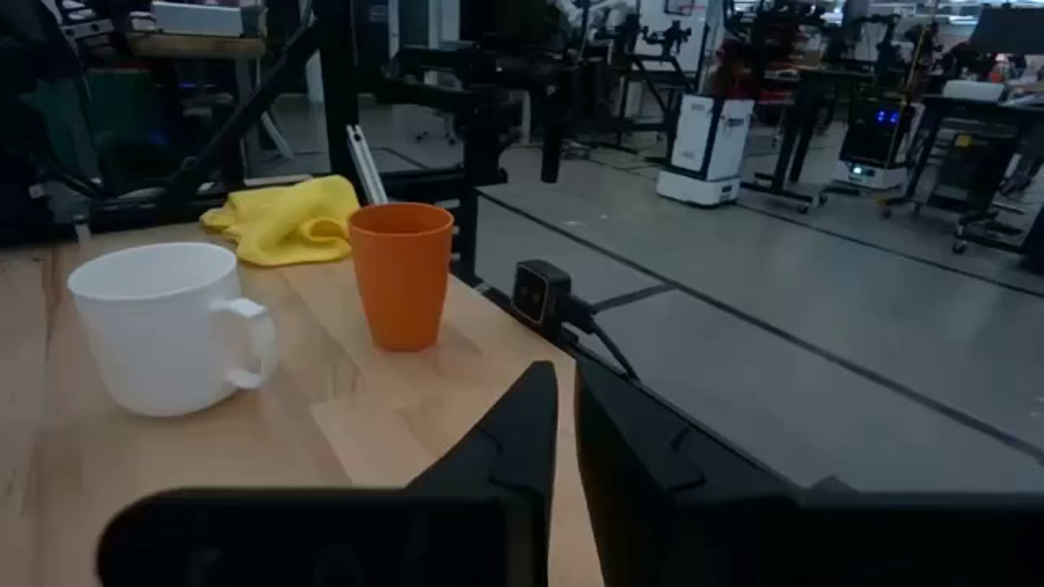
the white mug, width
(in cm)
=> 9.5
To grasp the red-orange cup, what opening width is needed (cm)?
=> 6.9
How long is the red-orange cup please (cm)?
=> 12.0
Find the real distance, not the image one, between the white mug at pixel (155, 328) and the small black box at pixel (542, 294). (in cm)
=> 27.3
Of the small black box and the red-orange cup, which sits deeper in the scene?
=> small black box
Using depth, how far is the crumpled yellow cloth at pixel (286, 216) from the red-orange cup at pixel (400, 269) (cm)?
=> 29.1
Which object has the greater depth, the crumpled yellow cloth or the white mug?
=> crumpled yellow cloth
